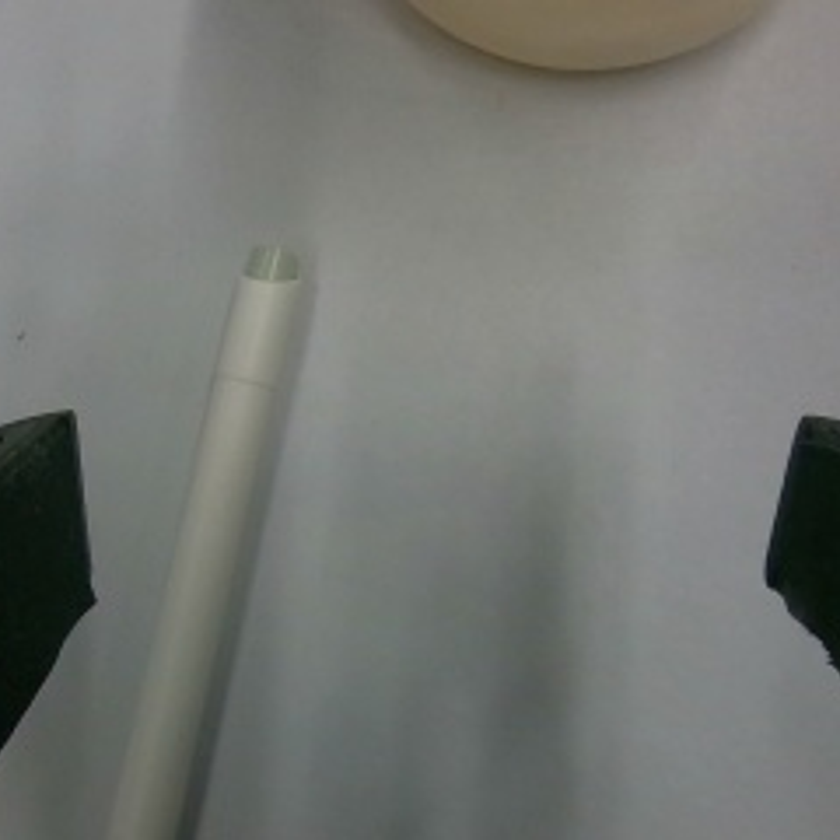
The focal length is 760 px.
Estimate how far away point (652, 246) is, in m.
0.157
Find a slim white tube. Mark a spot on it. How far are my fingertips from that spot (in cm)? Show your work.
Where the fingertips would meet: pixel (421, 471), depth ≈ 11.4 cm
Slim white tube: pixel (180, 687), depth ≈ 14.7 cm
Forward = object depth − fingertip depth = 14.7 − 11.4 = 3.3 cm
Right of the fingertips ≈ -4.4 cm
Down from the fingertips ≈ 4.4 cm
Total distance = √(forward² + right² + down²) = √(3.3² + (-4.4)² + 4.4²) = 7.0 cm
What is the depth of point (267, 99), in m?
0.169
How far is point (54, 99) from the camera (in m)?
0.174
